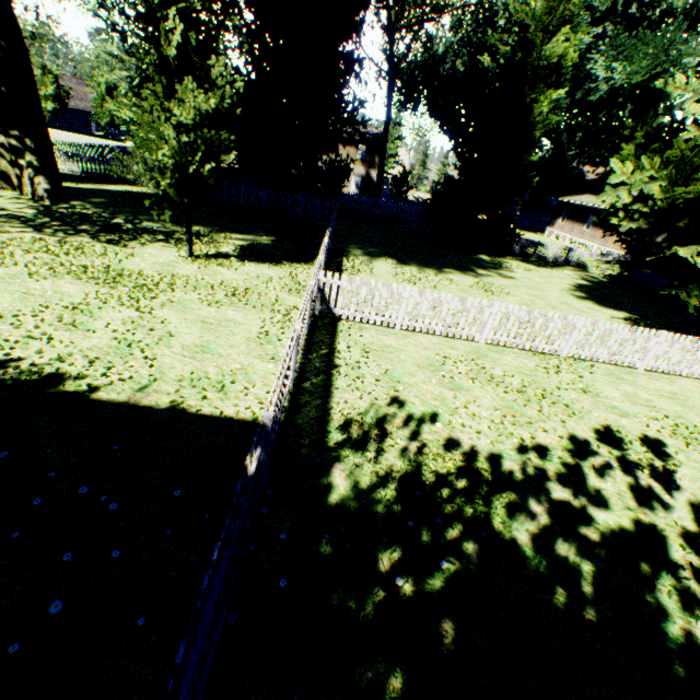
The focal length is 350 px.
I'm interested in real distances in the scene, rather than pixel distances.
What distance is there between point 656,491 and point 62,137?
6168cm

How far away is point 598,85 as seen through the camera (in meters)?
32.2

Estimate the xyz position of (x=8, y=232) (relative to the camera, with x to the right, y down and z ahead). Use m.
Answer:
(-11.40, -3.92, 11.67)

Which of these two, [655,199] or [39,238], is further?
[655,199]

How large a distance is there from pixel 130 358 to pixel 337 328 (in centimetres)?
474

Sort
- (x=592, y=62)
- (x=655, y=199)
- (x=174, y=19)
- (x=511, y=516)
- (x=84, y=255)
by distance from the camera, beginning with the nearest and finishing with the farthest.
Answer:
(x=511, y=516) → (x=174, y=19) → (x=84, y=255) → (x=655, y=199) → (x=592, y=62)

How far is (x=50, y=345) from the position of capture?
641cm

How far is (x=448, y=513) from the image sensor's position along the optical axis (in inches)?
185

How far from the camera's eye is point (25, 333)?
21.9 feet

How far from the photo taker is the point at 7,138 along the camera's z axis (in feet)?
48.9

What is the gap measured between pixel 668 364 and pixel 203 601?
13.3m

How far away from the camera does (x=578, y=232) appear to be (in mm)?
38500

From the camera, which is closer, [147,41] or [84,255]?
[147,41]

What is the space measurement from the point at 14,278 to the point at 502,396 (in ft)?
39.2

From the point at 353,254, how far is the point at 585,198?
3515cm

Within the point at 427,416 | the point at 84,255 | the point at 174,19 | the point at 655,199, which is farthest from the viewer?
the point at 655,199

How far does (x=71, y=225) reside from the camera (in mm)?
13547

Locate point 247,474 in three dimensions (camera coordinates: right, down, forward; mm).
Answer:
(-972, 1180, 3328)

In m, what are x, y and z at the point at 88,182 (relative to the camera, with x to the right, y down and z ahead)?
(-15.97, -10.24, 21.34)

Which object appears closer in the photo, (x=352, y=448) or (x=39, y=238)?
(x=352, y=448)

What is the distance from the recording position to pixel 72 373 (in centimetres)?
590

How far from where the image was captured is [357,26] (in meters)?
22.0

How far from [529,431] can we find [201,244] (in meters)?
13.3
